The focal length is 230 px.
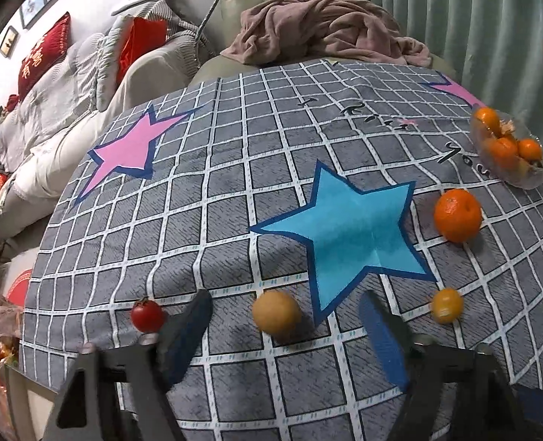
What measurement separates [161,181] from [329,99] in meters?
0.23

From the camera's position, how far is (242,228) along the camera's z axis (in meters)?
0.17

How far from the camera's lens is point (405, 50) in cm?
57.0

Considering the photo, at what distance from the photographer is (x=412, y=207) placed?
0.15 metres

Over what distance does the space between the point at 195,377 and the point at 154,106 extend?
45.0 cm

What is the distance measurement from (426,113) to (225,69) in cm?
60.3

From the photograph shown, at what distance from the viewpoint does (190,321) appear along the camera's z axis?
8.3 cm

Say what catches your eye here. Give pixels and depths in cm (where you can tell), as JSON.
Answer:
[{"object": "red cherry tomato", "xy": [147, 315], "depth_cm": 12.3}, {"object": "tan round fruit", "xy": [276, 311], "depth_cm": 11.2}, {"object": "big orange", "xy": [457, 215], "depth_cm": 11.9}, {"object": "pink blanket", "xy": [328, 30]}, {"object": "small yellow-orange fruit", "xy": [447, 305], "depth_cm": 9.9}]

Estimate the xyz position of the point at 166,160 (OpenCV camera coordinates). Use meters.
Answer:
(-0.123, -0.070, 0.245)

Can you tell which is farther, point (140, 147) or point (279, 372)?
point (140, 147)

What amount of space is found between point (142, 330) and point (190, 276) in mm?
52

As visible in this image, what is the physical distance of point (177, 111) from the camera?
12.99 inches

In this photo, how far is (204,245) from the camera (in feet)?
0.55

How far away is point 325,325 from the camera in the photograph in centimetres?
12.2

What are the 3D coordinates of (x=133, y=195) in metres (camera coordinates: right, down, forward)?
(-0.150, -0.029, 0.221)

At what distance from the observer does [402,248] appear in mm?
141

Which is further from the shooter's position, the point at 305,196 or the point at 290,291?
the point at 305,196

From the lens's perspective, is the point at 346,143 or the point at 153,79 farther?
the point at 153,79
